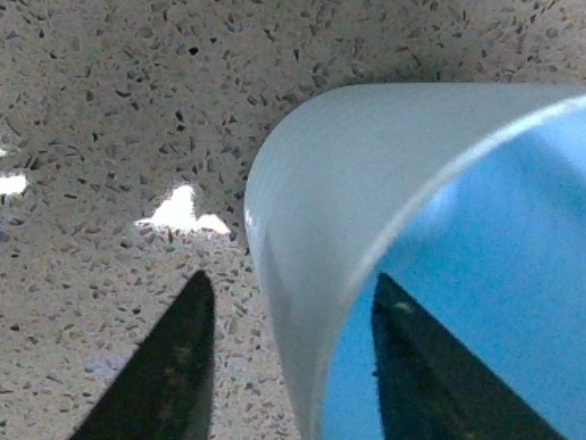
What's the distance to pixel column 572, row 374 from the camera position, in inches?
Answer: 4.9 inches.
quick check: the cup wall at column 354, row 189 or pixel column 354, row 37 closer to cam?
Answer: The cup wall at column 354, row 189.
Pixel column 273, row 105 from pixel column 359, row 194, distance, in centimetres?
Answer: 7.1 centimetres.
